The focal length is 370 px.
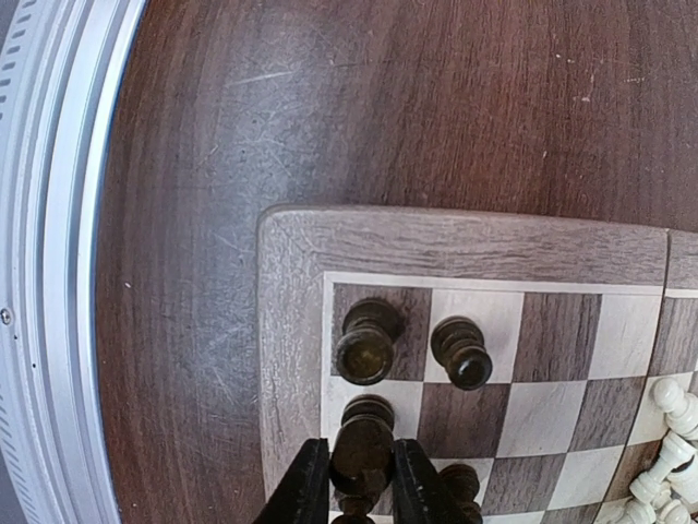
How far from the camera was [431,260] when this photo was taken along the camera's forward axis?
108 millimetres

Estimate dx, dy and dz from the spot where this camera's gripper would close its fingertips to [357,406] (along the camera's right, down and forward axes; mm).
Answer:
(-1, -8, 19)

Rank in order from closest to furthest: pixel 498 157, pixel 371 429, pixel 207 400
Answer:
pixel 371 429
pixel 498 157
pixel 207 400

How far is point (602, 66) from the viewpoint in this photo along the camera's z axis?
4.62 inches

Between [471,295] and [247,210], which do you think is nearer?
[471,295]

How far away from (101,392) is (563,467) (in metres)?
0.22

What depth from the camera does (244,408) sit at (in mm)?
146

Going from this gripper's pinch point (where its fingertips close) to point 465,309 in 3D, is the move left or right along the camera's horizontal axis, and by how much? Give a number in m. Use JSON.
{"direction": "right", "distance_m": 0.032}

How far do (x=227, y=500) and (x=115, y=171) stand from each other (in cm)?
16.9

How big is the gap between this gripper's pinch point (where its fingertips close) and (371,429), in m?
0.009

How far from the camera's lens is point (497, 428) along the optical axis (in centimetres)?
11.2

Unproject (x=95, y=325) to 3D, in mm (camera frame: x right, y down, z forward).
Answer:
(-128, 33, 150)

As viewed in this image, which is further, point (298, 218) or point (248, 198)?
point (248, 198)

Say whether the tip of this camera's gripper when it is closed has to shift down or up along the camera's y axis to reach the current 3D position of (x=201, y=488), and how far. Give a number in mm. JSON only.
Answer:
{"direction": "down", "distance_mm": 64}

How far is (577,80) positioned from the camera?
12.0cm

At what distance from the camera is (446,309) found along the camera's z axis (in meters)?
0.11

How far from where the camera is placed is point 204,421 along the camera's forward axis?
0.15 meters

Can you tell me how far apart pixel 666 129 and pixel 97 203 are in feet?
0.86

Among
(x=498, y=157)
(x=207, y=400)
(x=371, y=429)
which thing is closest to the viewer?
(x=371, y=429)

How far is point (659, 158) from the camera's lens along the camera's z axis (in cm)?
11.9

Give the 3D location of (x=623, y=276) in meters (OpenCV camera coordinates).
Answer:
(0.091, 0.006, 0.102)

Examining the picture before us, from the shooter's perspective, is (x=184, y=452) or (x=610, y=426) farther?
(x=184, y=452)

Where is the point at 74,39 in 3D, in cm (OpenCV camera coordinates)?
(-15.0, -11.7, 13.4)

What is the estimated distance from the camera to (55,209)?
5.69 inches

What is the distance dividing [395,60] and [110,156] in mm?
131

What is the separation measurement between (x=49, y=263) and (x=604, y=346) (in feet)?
0.82

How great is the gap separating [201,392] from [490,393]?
0.12 metres
